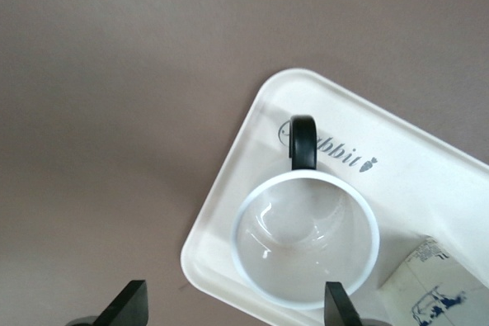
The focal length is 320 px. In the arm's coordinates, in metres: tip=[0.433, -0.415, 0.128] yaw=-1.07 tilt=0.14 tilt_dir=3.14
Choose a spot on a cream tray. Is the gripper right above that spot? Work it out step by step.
Cream tray: pixel (451, 176)
Spot straight below the gripper: (245, 257)
Offset right in the picture ≈ 0.169 m
Offset up in the picture ≈ 0.038 m
Picture right, in the arm's axes = (cos(yaw), sin(yaw)) = (cos(-1.07), sin(-1.07)) = (0.480, -0.877)
Picture up, in the arm's axes = (-sin(yaw), cos(yaw)) = (0.877, 0.480)
Move = offset right * picture right + offset up * picture up = 0.169 * (0.480, -0.877) + 0.038 * (0.877, 0.480) = (0.114, -0.130) m
New position = tip + move = (0.433, -0.415) + (0.114, -0.130) = (0.547, -0.545) m
Length of the move = sqrt(0.114^2 + (-0.130)^2) = 0.173 m
Lined up (within 0.02 m)? 0.173 >= 0.02, so no
